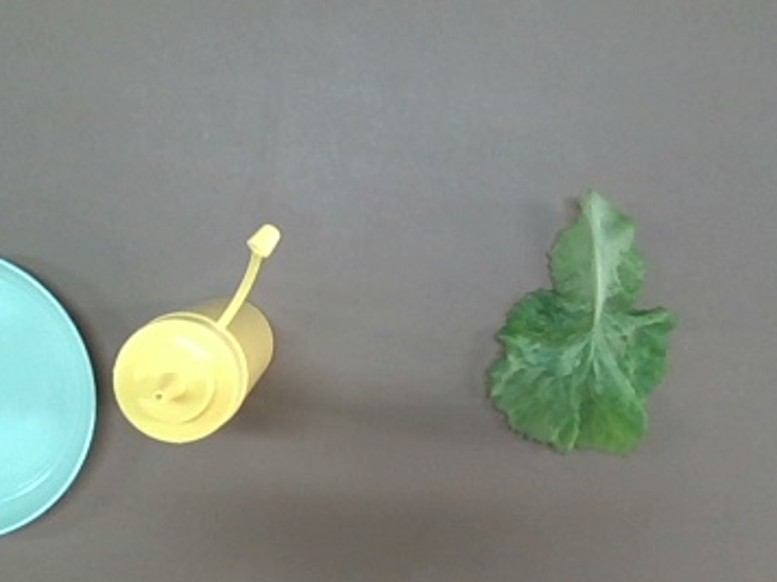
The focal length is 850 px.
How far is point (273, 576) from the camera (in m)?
0.594
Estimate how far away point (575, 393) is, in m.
0.561
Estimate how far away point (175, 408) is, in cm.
40.2
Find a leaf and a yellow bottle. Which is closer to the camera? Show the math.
Leaf: at (577, 371), depth ≈ 55.8 cm
Yellow bottle: at (193, 362), depth ≈ 40.3 cm
Compare the depths: 40.3 < 55.8
Closer: yellow bottle
